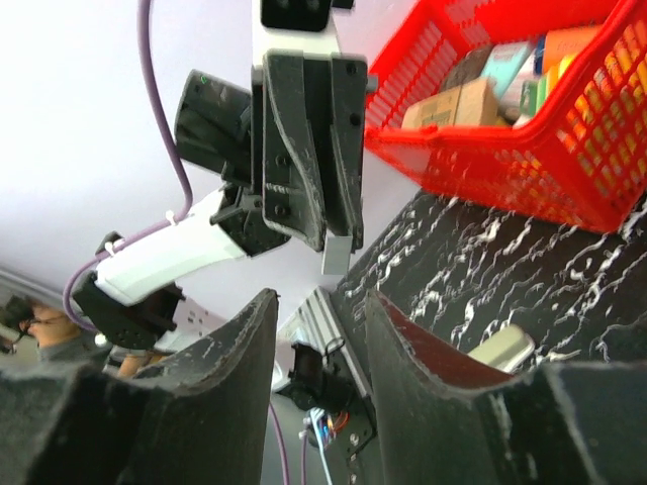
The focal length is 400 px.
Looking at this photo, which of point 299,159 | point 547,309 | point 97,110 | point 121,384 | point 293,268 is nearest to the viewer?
point 121,384

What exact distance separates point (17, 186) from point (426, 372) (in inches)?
32.62

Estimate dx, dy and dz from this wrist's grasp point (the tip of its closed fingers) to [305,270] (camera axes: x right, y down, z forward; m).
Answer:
(-0.049, 0.035, 0.775)

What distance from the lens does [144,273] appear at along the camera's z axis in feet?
1.374

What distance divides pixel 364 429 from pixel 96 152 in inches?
25.57

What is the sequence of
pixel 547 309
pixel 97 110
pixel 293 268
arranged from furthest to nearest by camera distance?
pixel 293 268, pixel 97 110, pixel 547 309

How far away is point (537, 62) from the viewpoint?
1.786ft

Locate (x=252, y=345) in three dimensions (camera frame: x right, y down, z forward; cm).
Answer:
(-1.7, 2.3, 9.1)

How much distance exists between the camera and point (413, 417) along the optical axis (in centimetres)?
6.6

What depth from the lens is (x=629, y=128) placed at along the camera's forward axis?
407 millimetres

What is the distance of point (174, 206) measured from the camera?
0.753 metres

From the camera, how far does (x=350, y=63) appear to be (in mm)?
228

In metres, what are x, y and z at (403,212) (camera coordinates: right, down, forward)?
(0.162, -0.073, 0.844)

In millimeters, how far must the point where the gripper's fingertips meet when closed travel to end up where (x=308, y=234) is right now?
53

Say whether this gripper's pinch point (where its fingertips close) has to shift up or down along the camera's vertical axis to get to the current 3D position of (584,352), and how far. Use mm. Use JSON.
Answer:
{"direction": "down", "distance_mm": 100}

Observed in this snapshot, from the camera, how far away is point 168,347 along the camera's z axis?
1.654 ft

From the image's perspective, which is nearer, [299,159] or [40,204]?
[299,159]

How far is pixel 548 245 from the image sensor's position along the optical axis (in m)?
0.546

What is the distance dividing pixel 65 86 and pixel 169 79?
15.9 cm

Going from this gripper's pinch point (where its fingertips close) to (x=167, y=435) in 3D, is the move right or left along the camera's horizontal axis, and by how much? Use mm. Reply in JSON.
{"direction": "left", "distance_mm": 19}

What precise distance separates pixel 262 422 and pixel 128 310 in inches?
15.81

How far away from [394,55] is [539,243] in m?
0.423

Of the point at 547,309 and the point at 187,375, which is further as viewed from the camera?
the point at 547,309

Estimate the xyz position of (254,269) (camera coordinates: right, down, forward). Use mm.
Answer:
(-164, 50, 886)

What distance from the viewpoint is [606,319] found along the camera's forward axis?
44.3cm

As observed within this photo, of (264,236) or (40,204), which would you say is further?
(40,204)

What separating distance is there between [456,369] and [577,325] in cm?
48.2
